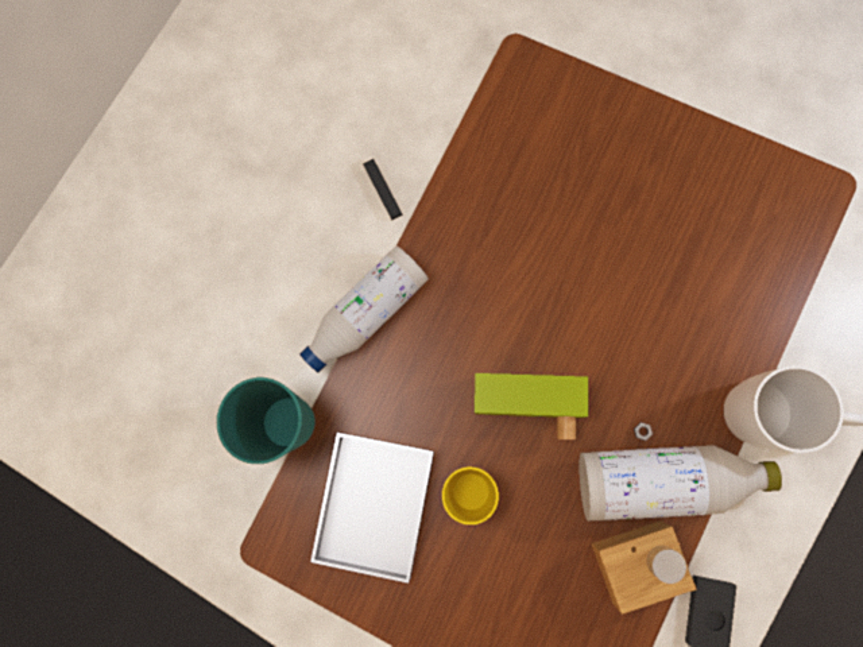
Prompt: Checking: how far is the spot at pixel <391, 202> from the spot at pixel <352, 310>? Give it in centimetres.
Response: approximately 14.2 cm

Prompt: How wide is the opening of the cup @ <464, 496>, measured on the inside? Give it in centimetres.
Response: approximately 5.2 cm

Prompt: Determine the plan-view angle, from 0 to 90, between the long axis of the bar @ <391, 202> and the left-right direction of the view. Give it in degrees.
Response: approximately 63°

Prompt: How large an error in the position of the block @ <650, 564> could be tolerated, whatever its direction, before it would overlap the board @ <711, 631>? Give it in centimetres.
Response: approximately 1.0 cm

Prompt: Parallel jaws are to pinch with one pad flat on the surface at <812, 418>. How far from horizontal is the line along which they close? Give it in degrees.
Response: approximately 3°

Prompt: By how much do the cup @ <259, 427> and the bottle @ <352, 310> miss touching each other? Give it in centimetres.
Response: approximately 3.1 cm

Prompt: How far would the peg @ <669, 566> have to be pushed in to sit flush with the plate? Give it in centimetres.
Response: approximately 2.7 cm

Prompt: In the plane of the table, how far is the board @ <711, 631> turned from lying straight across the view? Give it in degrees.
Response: approximately 80°

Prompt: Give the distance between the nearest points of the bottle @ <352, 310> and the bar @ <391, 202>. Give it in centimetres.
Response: approximately 4.0 cm

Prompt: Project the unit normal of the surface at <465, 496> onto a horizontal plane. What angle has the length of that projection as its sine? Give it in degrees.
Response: approximately 0°

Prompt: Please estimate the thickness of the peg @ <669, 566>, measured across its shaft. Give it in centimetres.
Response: approximately 3.1 cm

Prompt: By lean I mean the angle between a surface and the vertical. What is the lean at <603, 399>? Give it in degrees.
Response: approximately 90°

